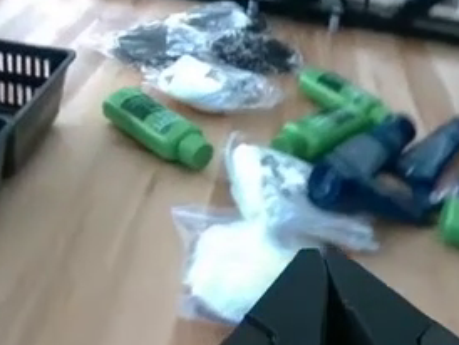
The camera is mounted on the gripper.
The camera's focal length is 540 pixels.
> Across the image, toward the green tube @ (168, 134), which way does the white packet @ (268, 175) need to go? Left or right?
left
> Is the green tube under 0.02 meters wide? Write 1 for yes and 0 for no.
0
